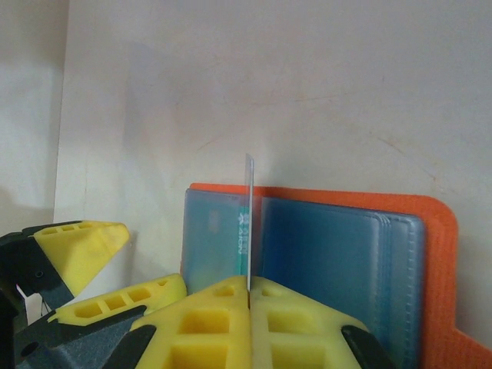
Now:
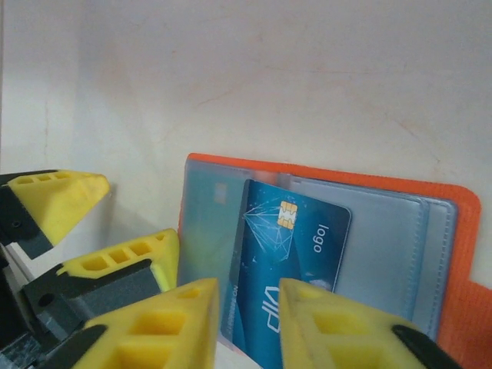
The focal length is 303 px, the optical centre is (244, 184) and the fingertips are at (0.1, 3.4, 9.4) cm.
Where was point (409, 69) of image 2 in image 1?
[387, 83]
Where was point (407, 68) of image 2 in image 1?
[384, 82]
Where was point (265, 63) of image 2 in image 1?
[253, 100]
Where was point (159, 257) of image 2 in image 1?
[156, 303]
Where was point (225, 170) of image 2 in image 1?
[217, 197]
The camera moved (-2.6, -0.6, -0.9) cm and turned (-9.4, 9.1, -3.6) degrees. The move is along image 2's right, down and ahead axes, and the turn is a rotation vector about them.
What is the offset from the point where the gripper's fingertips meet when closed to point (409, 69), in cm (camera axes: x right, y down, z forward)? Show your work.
Match in image 1: (387, 83)
Lens distortion: small
With the camera's turn undone = (387, 83) rotated by (9.4, -9.1, 3.6) degrees = (347, 41)
Shift in x = 347 − 409 = -62 px
Pixels from centre = 347 − 244 = 103 px
Depth = (focal length × move right − pixels from centre × move ahead) / shift = (303 × (-2.6) − 103 × (-0.9)) / (-62) = (-787.8 − (-92.7)) / (-62) = -695.1 / (-62) = 11.2 cm
Right of the camera = (x − centre x) × depth / focal length = (409 − 244) × 11.2 / 303 = 6.1 cm
Down from the camera = (y − centre y) × depth / focal length = (69 − 184) × 11.2 / 303 = -4.3 cm
Offset = (right, down, depth) − fingertips = (6.1, -4.3, 11.2) − (0.1, 3.4, 9.4) = (6.0, -7.7, 1.8) cm
Between the fingers? no
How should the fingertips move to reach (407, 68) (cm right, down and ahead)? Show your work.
Match in image 1: (384, 82)
Lens distortion: small
With the camera's turn undone = (384, 82) rotated by (9.4, -9.1, 3.6) degrees = (344, 39)
Shift in x = 344 − 407 = -63 px
Pixels from centre = 344 − 244 = 100 px
Depth = (focal length × move right − pixels from centre × move ahead) / shift = (303 × (-2.6) − 100 × (-0.9)) / (-63) = (-787.8 − (-90)) / (-63) = -697.8 / (-63) = 11.1 cm
Right of the camera = (x − centre x) × depth / focal length = (407 − 244) × 11.1 / 303 = 6.0 cm
Down from the camera = (y − centre y) × depth / focal length = (68 − 184) × 11.1 / 303 = -4.2 cm
Offset = (right, down, depth) − fingertips = (6.0, -4.2, 11.1) − (0.1, 3.4, 9.4) = (5.9, -7.6, 1.7) cm
Between the fingers? no
